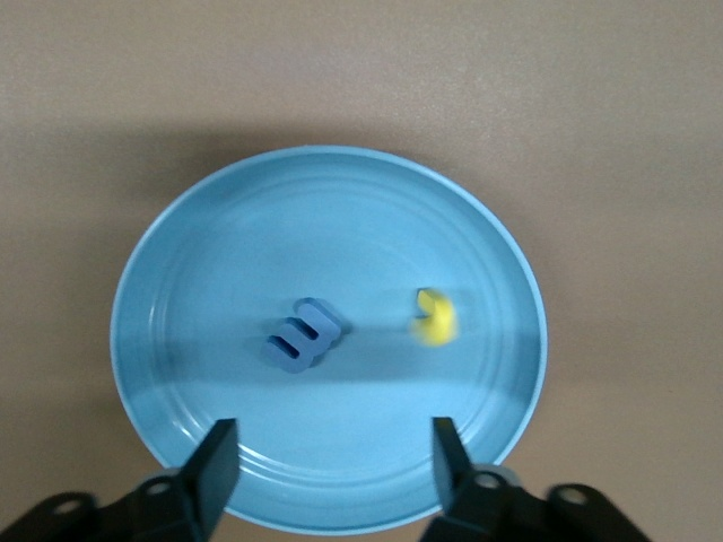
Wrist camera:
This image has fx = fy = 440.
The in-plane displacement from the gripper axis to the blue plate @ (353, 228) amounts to 0.6 cm right and 7.5 cm up.
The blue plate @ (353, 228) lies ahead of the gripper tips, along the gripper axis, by 4.5 cm.
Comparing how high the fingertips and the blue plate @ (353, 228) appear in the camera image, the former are lower.
